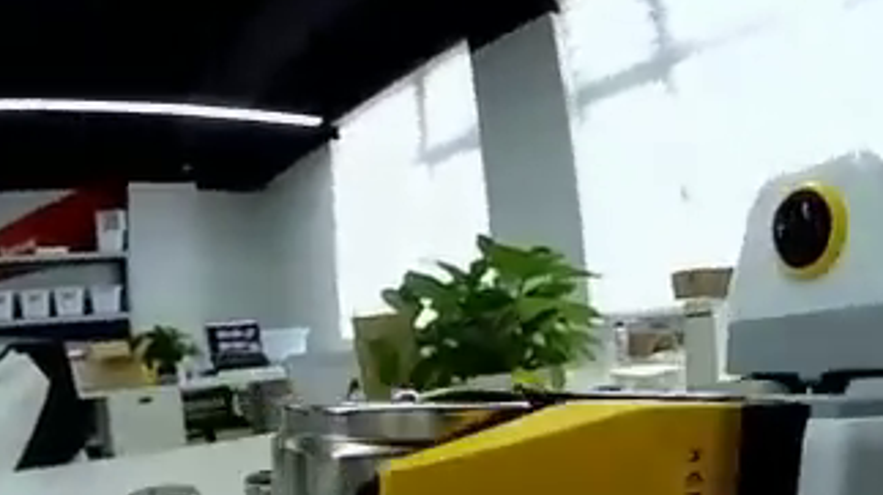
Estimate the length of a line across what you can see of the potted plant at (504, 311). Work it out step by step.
Physical span ~ 36.9 cm
Opposite edges: (394, 314), (593, 310)
Apparent span = sqrt((593 - 394)**2 + (314 - 310)**2) = 199 px
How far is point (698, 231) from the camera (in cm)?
225.3
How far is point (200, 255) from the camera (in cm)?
529.1
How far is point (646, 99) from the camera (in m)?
2.396
